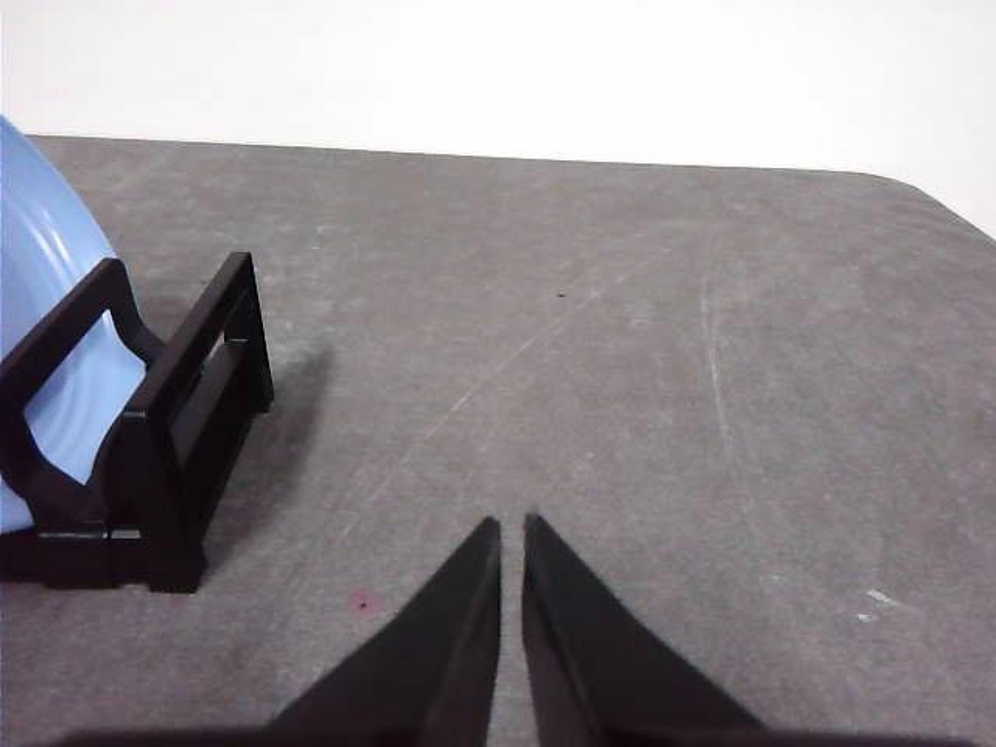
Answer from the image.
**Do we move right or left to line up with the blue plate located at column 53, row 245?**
It's left for the blue plate located at column 53, row 245.

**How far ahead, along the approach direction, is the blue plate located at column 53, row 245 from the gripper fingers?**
0.200 meters more.

